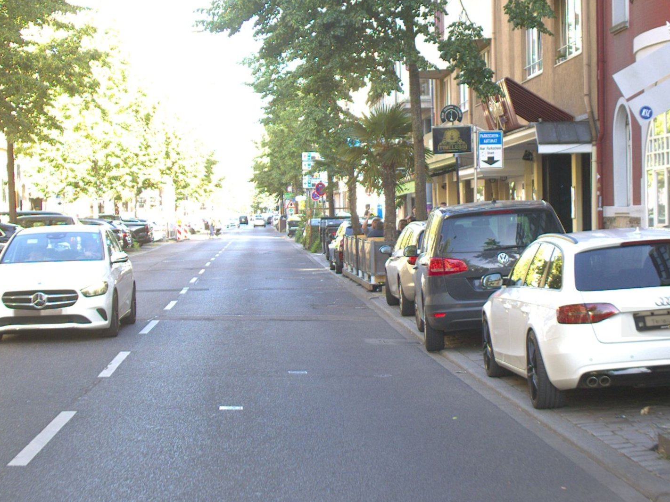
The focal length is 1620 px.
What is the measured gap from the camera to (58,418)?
40.7 ft

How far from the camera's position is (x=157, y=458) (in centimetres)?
1044

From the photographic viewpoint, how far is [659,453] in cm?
1030

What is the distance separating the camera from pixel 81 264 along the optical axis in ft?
71.9

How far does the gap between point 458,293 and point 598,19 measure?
16.7m

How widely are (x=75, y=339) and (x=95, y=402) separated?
7708 mm

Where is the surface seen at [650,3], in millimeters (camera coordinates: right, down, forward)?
(5320, -4150, 27363)

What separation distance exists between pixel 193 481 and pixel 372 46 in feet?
70.6

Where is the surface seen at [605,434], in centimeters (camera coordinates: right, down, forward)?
(192, 130, 1150)

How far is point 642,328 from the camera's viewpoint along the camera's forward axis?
1207 cm

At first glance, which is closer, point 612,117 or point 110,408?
point 110,408

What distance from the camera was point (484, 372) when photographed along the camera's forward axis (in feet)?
53.9

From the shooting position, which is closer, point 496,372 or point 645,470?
point 645,470

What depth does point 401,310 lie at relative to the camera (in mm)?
26685

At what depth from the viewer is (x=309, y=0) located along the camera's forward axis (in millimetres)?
29624

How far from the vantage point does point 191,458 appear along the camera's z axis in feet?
34.2

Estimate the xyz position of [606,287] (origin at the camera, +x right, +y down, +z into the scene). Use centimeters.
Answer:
(207, 28, 1236)

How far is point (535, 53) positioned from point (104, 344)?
979 inches

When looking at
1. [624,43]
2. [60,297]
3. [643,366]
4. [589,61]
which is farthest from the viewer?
[589,61]

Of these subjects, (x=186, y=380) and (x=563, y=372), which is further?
(x=186, y=380)

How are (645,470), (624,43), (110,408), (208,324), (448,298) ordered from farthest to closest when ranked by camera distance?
(624,43)
(208,324)
(448,298)
(110,408)
(645,470)

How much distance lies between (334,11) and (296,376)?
18802 mm

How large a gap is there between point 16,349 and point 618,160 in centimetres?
1661
